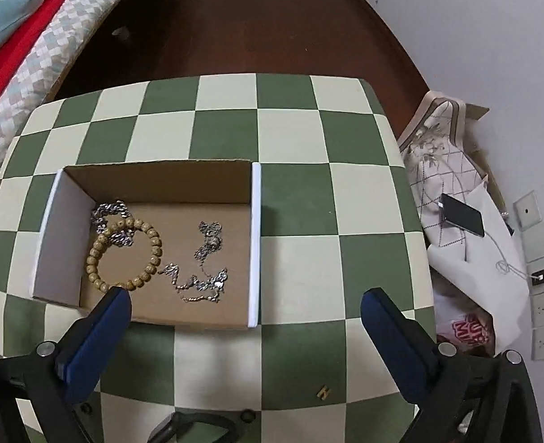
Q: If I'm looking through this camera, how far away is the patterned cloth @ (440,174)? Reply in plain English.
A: Looking through the camera, the patterned cloth @ (440,174) is about 59.0 centimeters away.
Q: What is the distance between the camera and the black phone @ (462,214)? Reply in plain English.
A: The distance between the lens and the black phone @ (462,214) is 55.1 centimeters.
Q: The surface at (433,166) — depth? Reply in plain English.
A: The camera is separated from the surface at (433,166) by 59.0 centimeters.
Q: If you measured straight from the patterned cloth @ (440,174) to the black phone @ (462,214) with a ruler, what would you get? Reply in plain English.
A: The estimated distance from the black phone @ (462,214) to the patterned cloth @ (440,174) is 11.2 centimeters.
